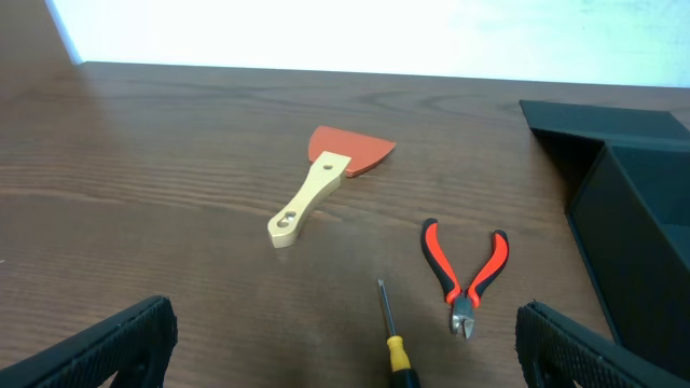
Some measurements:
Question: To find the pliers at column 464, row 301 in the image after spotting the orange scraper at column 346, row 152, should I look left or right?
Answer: right

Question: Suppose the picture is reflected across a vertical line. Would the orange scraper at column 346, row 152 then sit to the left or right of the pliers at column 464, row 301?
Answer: right

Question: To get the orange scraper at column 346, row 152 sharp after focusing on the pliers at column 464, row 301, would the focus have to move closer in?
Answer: no

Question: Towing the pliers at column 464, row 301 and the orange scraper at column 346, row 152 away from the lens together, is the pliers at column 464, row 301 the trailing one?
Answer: yes

